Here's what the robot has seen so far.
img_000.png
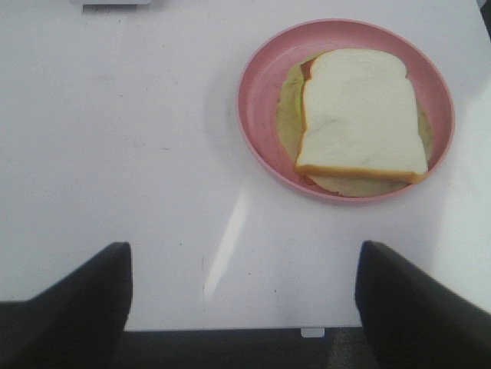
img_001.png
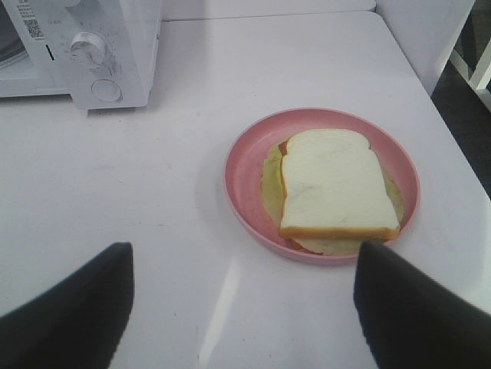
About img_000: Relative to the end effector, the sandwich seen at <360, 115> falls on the right.
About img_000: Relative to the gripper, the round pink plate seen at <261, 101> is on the right.
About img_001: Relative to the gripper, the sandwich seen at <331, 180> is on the right.
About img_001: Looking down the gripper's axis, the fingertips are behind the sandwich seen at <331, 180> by 251 mm.
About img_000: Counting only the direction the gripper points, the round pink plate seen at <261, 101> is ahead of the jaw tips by 297 mm.
